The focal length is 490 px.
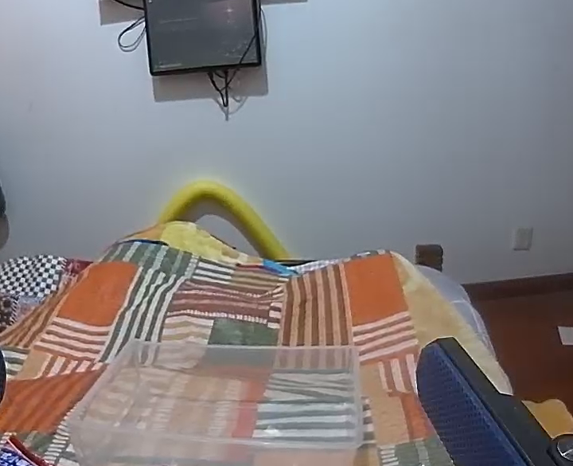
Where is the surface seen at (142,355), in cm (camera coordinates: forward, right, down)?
(54.2, -16.4, 14.4)

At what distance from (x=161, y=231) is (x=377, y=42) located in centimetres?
106.1

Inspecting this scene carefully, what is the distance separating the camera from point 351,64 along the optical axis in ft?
5.476

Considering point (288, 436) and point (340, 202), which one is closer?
point (288, 436)

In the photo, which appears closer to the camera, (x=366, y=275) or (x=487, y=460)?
(x=487, y=460)

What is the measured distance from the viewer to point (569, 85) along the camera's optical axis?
1.677 meters

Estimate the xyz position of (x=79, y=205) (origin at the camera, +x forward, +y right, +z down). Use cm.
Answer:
(182.8, -81.4, -10.4)

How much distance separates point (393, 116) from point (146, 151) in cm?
92.4

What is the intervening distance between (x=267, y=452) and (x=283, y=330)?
0.452 metres

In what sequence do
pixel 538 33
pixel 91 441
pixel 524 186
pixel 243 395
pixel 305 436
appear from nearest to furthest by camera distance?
pixel 91 441 < pixel 305 436 < pixel 243 395 < pixel 538 33 < pixel 524 186

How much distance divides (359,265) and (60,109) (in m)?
1.368

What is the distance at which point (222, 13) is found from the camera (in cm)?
154.2

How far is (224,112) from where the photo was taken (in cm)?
172.4

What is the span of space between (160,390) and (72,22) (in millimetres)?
1574

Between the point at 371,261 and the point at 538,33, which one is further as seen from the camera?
the point at 538,33

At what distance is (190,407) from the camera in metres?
0.531

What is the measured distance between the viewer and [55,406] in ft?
1.674

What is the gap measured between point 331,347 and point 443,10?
1521 mm

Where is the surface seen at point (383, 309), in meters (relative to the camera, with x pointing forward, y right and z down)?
(0.821, 0.167, 0.129)

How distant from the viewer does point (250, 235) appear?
72.49 inches

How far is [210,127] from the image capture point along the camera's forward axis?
174.0 cm

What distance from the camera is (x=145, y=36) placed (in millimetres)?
1631

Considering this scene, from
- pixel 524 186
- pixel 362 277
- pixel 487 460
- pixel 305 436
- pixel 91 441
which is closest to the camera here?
pixel 487 460
